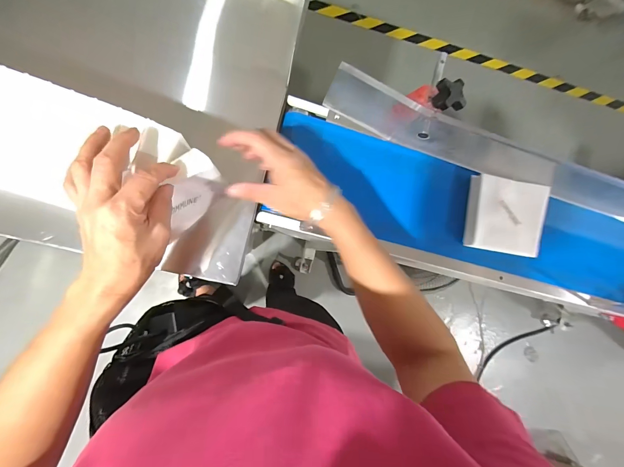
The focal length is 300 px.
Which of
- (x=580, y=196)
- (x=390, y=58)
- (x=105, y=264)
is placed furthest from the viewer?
(x=390, y=58)

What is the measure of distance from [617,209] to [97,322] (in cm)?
107.6

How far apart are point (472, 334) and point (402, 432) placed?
4.825 feet

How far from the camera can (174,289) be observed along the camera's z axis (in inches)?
49.57

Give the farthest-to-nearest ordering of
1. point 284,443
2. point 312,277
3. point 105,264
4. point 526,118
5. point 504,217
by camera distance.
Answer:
point 526,118 > point 312,277 > point 504,217 > point 105,264 > point 284,443

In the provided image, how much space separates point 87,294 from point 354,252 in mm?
256

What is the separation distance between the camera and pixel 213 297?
118.4 cm

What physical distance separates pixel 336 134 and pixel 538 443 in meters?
1.96

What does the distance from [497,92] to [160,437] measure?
1893 mm

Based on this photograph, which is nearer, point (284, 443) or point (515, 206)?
point (284, 443)

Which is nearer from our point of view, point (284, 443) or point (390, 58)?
point (284, 443)

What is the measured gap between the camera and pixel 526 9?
1.60 metres

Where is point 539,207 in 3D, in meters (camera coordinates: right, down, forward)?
(0.368, -0.042, 0.490)

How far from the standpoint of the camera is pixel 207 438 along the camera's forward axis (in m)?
0.17

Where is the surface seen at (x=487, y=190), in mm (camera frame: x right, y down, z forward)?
(285, -69, 491)

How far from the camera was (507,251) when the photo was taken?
495 mm

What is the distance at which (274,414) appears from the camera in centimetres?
18.4

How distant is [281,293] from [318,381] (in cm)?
105.7

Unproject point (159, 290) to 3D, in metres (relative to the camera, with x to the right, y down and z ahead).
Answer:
(-0.654, 0.243, 1.299)

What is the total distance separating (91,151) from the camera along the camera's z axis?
0.27 meters

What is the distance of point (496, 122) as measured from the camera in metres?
1.61

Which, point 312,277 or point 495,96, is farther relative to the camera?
point 495,96

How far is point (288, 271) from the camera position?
130.9 cm
